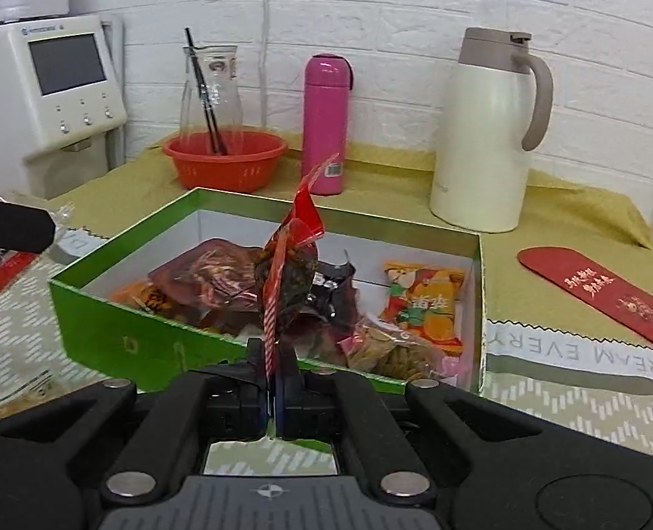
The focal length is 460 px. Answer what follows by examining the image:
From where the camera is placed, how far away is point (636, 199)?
0.623 m

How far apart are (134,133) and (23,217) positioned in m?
0.779

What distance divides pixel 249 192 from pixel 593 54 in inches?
22.21

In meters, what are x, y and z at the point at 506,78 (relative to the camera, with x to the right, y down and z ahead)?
(0.231, -0.226, 0.517)

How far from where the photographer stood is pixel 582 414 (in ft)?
0.975

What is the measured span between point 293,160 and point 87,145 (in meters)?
0.372

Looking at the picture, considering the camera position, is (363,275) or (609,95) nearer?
(363,275)

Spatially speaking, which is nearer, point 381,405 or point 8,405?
point 381,405

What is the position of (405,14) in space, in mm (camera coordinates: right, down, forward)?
(127, -368, 616)

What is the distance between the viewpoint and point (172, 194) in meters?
0.634

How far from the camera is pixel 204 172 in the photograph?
2.019 feet

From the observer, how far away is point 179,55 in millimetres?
740

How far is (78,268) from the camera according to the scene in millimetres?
306

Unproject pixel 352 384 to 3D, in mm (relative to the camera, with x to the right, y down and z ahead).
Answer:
(6, 24, 92)

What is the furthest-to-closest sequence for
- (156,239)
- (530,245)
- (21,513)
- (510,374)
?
(530,245) > (156,239) > (510,374) > (21,513)

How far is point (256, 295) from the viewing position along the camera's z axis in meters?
0.324

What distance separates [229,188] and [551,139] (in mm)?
488

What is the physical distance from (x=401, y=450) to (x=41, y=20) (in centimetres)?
83.1

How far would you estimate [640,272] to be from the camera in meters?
0.513

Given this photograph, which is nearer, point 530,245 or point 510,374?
point 510,374

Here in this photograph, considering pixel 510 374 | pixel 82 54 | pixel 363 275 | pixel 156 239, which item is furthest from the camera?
pixel 82 54

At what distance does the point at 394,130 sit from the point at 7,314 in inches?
23.17

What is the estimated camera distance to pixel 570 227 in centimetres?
62.6
